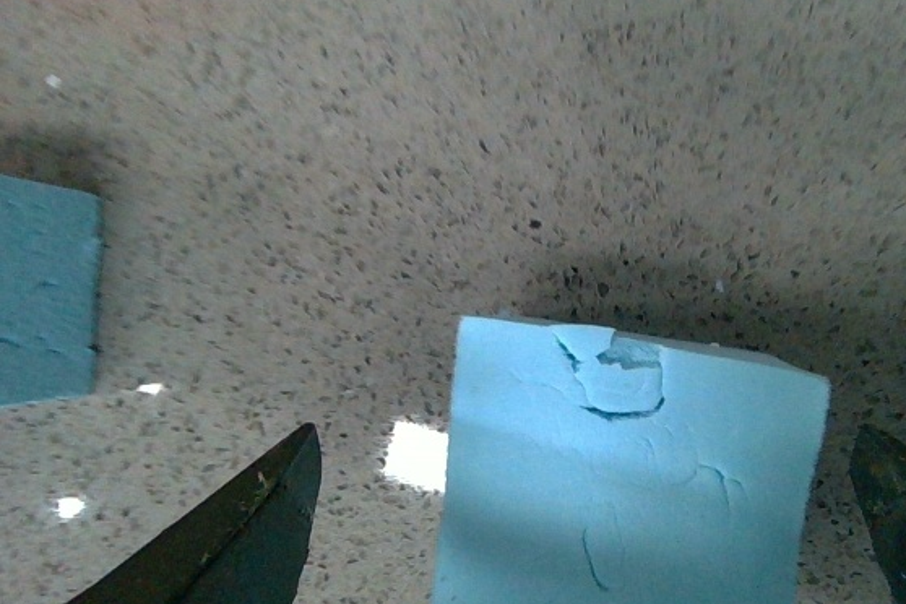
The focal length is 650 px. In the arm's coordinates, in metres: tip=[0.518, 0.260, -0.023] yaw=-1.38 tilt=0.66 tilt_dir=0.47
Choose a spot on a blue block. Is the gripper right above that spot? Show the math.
Blue block: at (629, 471)
Spot straight below the gripper: (573, 440)
Gap right in the picture ≈ 0.008 m
Gap up in the picture ≈ -0.004 m
Picture right, in the arm's axes = (cos(yaw), sin(yaw)) = (cos(-1.38), sin(-1.38)) = (0.190, -0.982)
Picture up, in the arm's axes = (-sin(yaw), cos(yaw)) = (0.982, 0.190)
Move = gap right · picture right + gap up · picture up = 0.008 · (0.190, -0.982) + (-0.004) · (0.982, 0.190) = (-0.002, -0.009) m
Goal = tip + move = (0.518, 0.260) + (-0.002, -0.009) = (0.516, 0.251) m
Length of the move = √((-0.002)² + (-0.009)²) = 0.009 m
Lined up (within 0.02 m)? 0.009 < 0.02, so yes
